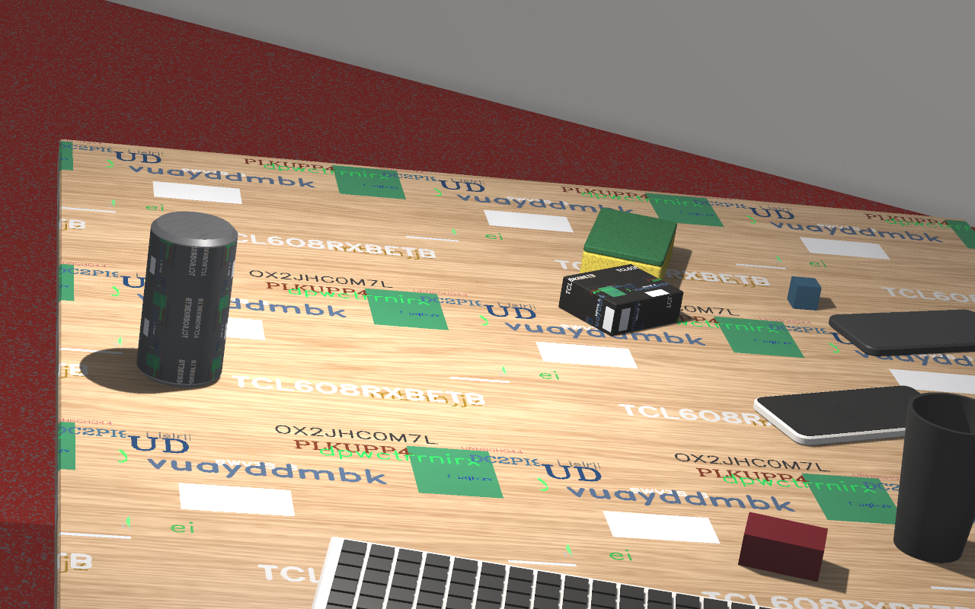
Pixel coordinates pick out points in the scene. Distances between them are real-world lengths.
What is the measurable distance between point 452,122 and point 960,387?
128.47 inches

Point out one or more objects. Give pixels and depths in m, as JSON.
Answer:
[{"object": "block", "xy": [783, 546], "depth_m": 1.914}]

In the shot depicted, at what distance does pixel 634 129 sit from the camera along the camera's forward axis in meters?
5.563

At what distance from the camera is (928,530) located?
6.440ft

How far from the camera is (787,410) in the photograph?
7.139 ft

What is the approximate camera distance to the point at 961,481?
1943 mm

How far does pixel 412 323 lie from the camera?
2.255 m

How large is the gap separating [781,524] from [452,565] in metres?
0.260

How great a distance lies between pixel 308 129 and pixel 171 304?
3300mm

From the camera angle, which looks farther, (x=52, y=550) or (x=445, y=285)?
(x=52, y=550)

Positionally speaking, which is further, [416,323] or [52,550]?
[52,550]

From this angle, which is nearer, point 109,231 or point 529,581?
point 529,581

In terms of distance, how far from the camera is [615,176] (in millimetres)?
5323

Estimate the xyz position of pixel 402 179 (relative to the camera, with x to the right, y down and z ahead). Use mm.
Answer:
(-81, -120, 2584)

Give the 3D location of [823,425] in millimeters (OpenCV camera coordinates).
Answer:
(267, 97, 2158)

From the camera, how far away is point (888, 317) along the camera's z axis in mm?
2404

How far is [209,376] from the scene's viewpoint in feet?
6.800

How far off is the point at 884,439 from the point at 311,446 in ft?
1.570
